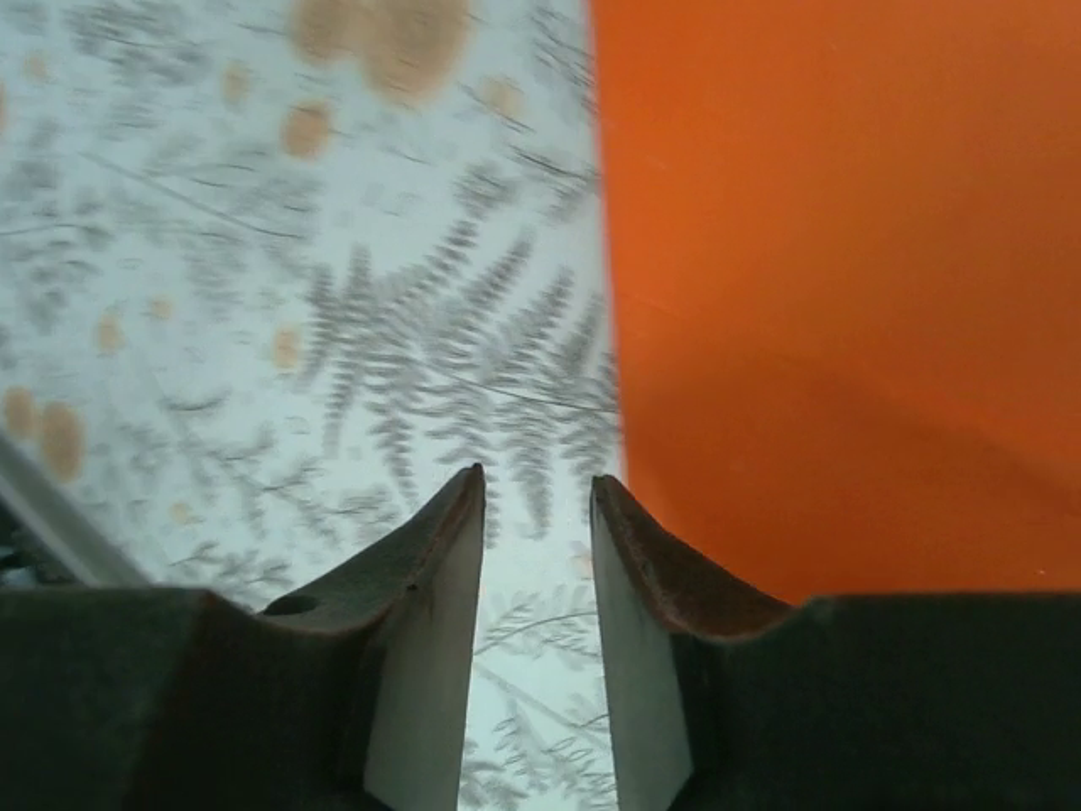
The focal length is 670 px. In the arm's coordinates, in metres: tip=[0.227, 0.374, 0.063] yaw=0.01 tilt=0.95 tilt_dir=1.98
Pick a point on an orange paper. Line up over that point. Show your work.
Orange paper: pixel (841, 178)
Spot straight below the gripper: (620, 465)
Offset right in the image ≈ 0.058 m
Offset up in the image ≈ 0.074 m
Image right, in the arm's axes = (cos(yaw), sin(yaw)) = (cos(0.01), sin(0.01)) = (1.000, 0.010)
Image up, in the arm's axes = (-sin(yaw), cos(yaw)) = (-0.010, 1.000)
Move = offset right * image right + offset up * image up = 0.058 * (1.000, 0.010) + 0.074 * (-0.010, 1.000) = (0.057, 0.075) m
Goal = tip + move = (0.227, 0.374) + (0.057, 0.075) = (0.284, 0.449) m
Distance to move = sqrt(0.057^2 + 0.075^2) = 0.094 m
Lined up already (within 0.02 m)? 0.094 >= 0.02, so no
